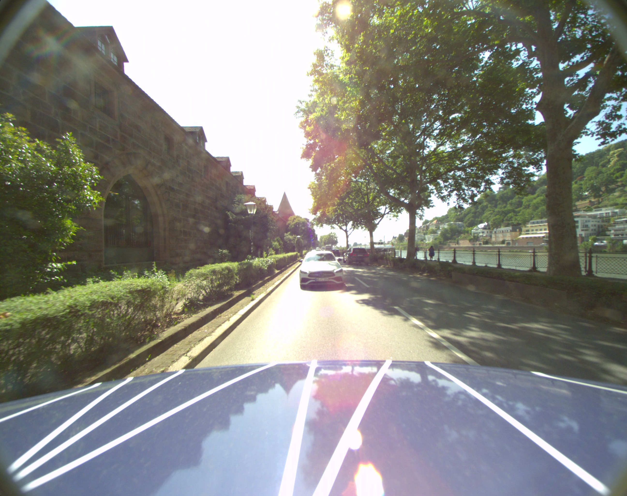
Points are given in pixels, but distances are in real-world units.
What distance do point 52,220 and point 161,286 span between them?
14.0ft

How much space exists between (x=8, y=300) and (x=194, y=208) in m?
11.6

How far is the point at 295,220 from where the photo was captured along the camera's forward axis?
63073mm

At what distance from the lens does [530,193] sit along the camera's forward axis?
54.7 feet

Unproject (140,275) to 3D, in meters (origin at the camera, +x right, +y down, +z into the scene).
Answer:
(-6.77, 0.97, 8.53)

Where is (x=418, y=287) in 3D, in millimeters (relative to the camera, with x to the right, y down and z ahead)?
(4298, 1521, 9100)

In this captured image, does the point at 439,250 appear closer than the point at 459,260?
No

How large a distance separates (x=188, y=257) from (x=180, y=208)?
3.12 m

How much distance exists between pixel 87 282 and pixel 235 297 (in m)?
4.50

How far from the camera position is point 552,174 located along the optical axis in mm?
7310

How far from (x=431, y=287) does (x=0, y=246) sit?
12001 mm

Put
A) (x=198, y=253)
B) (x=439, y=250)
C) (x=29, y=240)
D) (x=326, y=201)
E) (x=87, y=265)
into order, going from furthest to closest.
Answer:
(x=326, y=201) > (x=439, y=250) > (x=198, y=253) > (x=87, y=265) > (x=29, y=240)

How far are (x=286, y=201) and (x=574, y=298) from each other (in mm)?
73103

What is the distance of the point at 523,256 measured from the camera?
41.4ft

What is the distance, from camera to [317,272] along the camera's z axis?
8.54m

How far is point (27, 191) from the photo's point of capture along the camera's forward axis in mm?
4544

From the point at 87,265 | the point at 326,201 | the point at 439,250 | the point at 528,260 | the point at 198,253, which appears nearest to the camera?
the point at 87,265

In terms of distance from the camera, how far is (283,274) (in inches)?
529

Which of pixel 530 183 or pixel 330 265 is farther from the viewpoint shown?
pixel 530 183

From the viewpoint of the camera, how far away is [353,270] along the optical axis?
16353mm

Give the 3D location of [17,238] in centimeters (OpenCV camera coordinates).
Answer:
(-587, -24, 434)

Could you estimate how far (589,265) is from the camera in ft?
33.6
